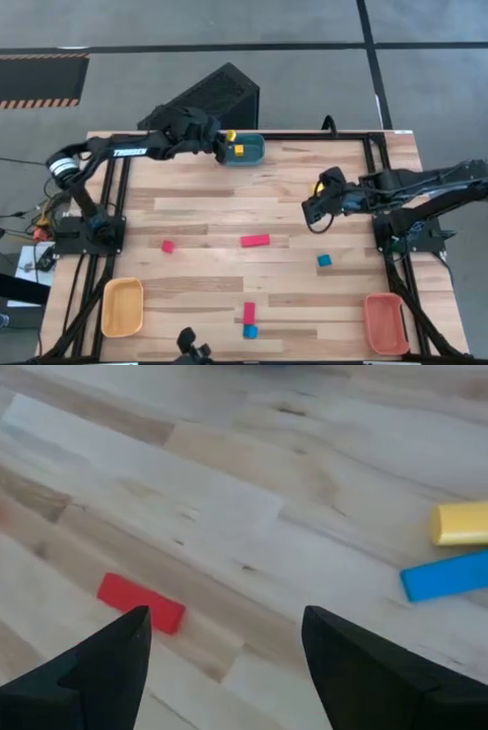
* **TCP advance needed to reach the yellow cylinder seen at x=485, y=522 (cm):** 13.8
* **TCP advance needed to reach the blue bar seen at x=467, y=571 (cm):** 13.3
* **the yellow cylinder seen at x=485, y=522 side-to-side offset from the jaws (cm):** right: 18.9
